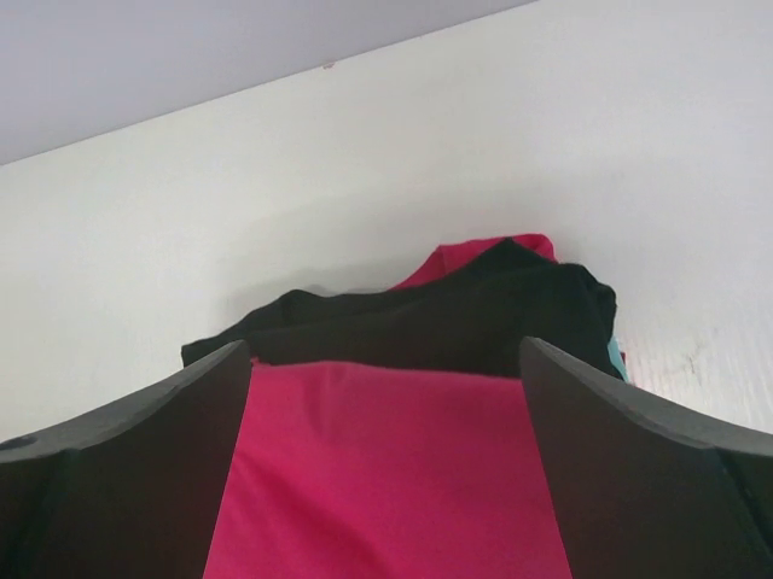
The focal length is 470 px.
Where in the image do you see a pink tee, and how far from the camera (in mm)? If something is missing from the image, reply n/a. <387, 484>, 206 millimeters
